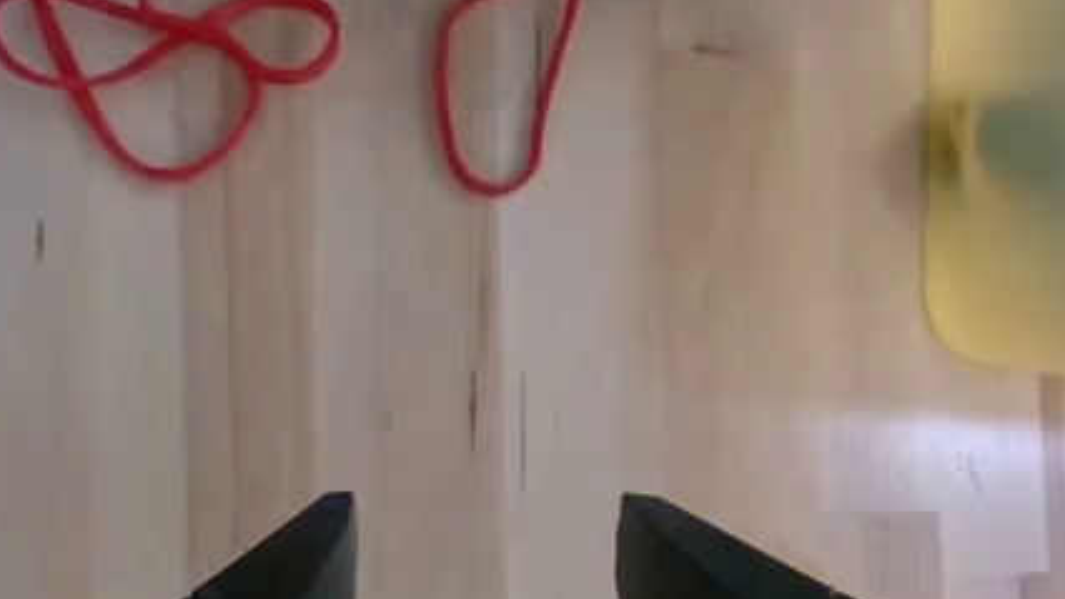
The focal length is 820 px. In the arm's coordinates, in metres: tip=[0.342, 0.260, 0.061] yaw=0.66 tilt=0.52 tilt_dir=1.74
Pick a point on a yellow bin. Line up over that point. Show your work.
Yellow bin: pixel (1061, 296)
Where the gripper would land: (389, 515)
Gap right in the image ≈ 0.170 m
Gap up in the image ≈ 0.054 m
Image right, in the arm's axes = (cos(yaw), sin(yaw)) = (cos(0.66), sin(0.66)) = (0.790, 0.613)
Image up, in the arm's axes = (-sin(yaw), cos(yaw)) = (-0.613, 0.790)
Move = gap right × image right + gap up × image up = 0.170 × (0.790, 0.613) + 0.054 × (-0.613, 0.790) = (0.101, 0.147) m
Target = tip + move = (0.342, 0.260) + (0.101, 0.147) = (0.443, 0.407) m
Distance to move = √(0.101² + 0.147²) = 0.178 m
Lined up before the move (within 0.02 m)? 0.178 ≥ 0.02, so no
